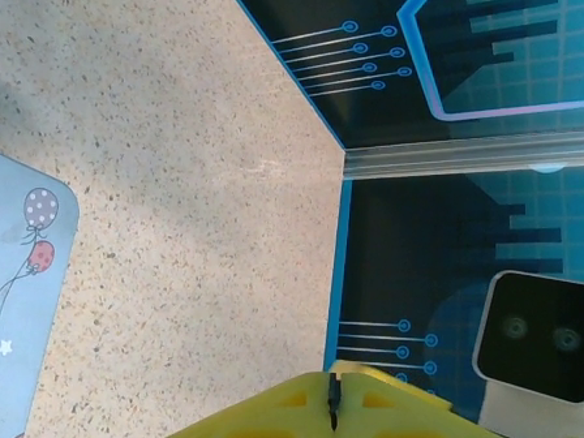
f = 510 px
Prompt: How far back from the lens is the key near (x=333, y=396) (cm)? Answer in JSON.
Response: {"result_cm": 8.0}

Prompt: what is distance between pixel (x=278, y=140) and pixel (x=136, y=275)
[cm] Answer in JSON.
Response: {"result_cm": 26.2}

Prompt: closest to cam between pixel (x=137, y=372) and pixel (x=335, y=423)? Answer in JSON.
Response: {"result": "pixel (x=335, y=423)"}

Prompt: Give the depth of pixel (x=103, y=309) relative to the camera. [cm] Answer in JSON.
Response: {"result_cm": 34.1}

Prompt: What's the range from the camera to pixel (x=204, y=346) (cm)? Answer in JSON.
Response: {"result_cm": 43.9}

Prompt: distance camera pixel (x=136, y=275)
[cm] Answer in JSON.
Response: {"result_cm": 36.9}

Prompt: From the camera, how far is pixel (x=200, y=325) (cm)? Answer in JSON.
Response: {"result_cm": 43.5}

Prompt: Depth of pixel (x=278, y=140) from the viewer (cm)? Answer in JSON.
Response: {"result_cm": 57.7}

